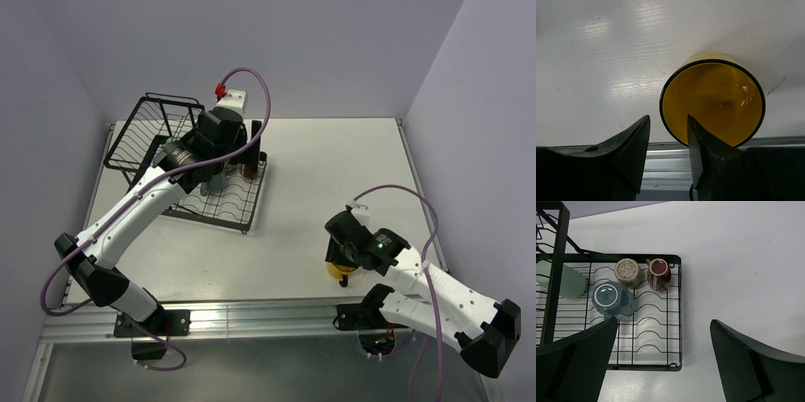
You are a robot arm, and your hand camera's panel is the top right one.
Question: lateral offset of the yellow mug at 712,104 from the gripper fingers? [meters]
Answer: right by 0.055 meters

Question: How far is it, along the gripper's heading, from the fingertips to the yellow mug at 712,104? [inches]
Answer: around 2.0 inches

